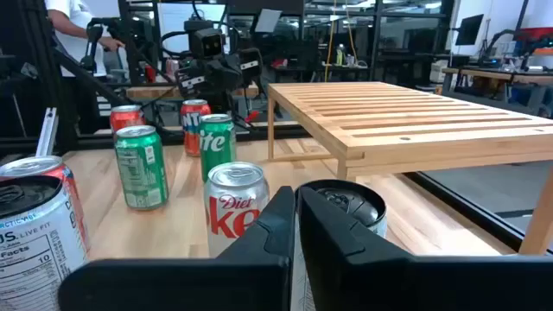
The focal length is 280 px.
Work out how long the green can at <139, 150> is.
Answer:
13.2 cm
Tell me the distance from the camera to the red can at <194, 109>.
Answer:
61.9 cm
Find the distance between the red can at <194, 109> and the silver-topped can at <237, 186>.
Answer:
41.1 cm
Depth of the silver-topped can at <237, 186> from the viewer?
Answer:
25.5 cm
